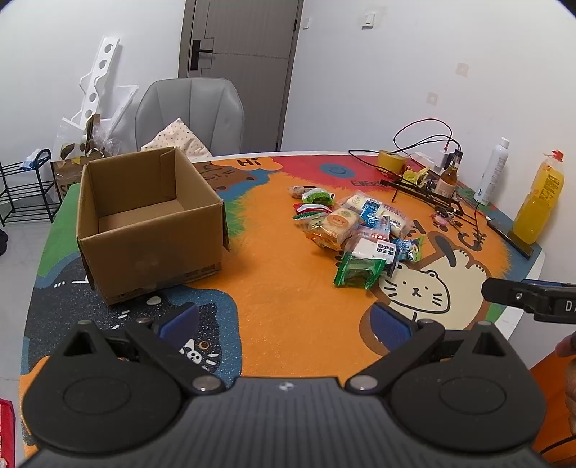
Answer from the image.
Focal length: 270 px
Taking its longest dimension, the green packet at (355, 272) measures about 54 mm.
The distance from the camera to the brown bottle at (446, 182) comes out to 619 mm.
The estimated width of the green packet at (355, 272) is 39 mm.
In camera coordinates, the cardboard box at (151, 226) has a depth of 233 mm.
